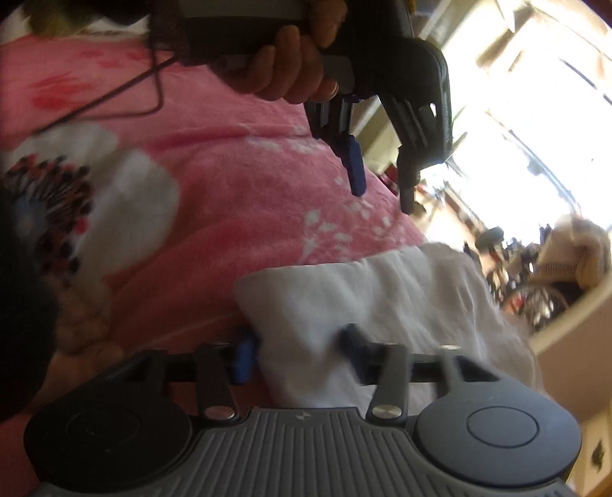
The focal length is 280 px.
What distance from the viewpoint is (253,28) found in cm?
11.0

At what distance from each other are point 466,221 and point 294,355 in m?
2.938

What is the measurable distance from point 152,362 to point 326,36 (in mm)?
178

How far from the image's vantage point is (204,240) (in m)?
0.171

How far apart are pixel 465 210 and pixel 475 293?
274.1cm

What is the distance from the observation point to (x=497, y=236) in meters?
1.474

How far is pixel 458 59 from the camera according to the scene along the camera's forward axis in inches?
52.00

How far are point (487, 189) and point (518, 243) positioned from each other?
127.0cm

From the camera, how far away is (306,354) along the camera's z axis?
0.120 meters

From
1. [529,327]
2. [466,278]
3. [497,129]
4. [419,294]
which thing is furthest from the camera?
[497,129]

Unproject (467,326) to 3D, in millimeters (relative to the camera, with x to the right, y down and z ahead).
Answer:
(131, 51, 202)

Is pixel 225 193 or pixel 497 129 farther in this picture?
pixel 497 129

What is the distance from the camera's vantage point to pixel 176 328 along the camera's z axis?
0.135 meters

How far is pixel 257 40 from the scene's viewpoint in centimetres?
11.8

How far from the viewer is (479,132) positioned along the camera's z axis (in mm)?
2252

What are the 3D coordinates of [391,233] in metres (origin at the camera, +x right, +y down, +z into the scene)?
(0.079, -0.028, 0.255)

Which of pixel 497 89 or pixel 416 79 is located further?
pixel 497 89
